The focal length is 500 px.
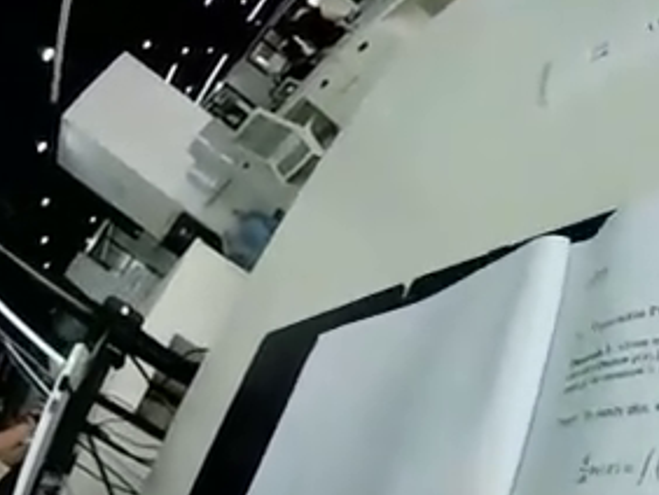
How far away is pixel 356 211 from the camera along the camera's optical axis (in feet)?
1.395

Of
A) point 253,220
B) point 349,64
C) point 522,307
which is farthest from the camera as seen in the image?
point 253,220

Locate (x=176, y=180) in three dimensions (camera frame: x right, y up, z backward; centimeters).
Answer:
(-137.1, 61.8, -426.3)

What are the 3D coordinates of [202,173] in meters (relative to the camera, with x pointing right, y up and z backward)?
(-1.075, 0.634, -4.050)

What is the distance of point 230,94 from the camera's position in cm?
501.7

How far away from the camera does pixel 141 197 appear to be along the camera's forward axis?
437.9 centimetres

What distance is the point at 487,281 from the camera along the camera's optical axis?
0.193m

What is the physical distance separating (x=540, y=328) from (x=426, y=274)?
108mm

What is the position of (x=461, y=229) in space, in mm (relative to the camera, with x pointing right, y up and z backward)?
(68, 10, -249)

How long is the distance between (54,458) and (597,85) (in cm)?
55.3

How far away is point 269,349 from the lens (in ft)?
1.253

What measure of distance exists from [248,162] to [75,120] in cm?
198.6

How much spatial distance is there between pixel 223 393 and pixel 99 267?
4968 millimetres

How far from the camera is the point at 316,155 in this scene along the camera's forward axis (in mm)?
3130

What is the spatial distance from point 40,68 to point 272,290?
13.996ft

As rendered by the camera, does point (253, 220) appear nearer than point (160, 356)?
No

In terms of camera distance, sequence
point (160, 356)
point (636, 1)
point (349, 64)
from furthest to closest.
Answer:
point (349, 64) > point (160, 356) > point (636, 1)

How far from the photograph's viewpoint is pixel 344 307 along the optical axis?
309 mm

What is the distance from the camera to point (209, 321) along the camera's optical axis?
1.867 metres

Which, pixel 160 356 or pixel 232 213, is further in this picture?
pixel 232 213

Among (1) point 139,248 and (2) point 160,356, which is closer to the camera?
(2) point 160,356

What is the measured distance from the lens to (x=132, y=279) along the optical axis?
15.774ft

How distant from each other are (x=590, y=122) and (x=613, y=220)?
0.316 feet
